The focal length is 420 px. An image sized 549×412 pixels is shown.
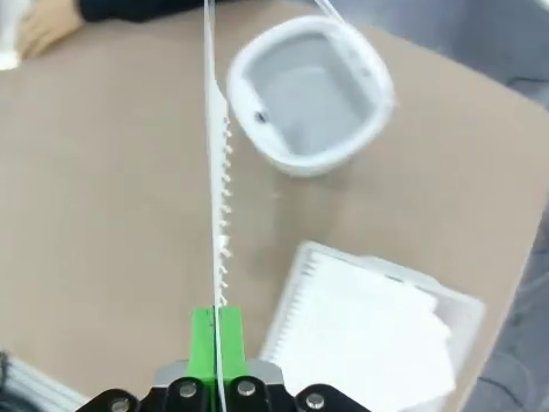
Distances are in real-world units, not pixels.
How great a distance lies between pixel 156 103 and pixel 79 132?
0.113 meters

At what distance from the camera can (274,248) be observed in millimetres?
496

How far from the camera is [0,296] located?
0.522 metres

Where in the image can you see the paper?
[216,172]

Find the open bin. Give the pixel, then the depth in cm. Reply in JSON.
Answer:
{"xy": [311, 94], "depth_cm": 46.3}

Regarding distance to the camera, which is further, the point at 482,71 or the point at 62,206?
the point at 482,71

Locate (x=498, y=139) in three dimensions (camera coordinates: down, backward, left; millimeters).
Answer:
(-87, -479, -283)

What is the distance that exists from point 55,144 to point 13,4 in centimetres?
26.6

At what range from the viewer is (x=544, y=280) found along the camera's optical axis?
1310 millimetres

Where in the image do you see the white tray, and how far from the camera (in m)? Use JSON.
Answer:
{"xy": [315, 261], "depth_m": 0.482}

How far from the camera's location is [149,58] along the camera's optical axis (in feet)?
1.664

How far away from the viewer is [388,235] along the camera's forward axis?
488mm

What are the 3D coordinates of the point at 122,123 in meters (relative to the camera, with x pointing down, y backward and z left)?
(-0.107, -0.509, 0.192)

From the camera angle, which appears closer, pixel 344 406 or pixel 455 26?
pixel 344 406

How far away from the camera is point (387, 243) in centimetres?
48.8

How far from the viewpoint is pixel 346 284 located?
18.57 inches

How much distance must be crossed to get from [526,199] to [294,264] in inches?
12.24

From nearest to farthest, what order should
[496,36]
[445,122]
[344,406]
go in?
[344,406], [445,122], [496,36]

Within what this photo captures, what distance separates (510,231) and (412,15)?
1.121 m

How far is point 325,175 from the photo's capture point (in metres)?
0.492
